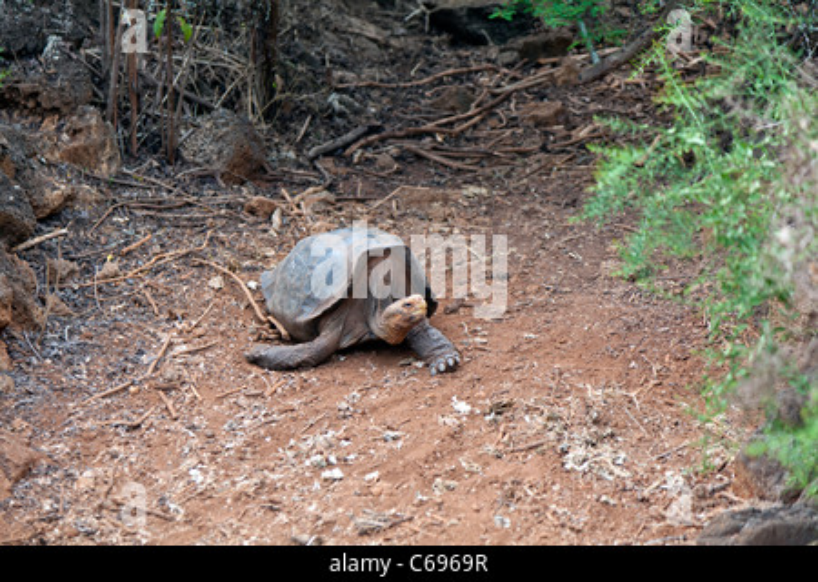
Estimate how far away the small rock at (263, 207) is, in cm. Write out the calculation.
Endpoints: (245, 201), (274, 212)
Real size ≈ 22.2 cm
Size in the image = √((274 − 245)² + (212 − 201)²) = 31 px
Focal length ≈ 840 px
Distance = focal length × real size ÷ size in the image = 840 × 22.2 ÷ 31 = 601.5 cm
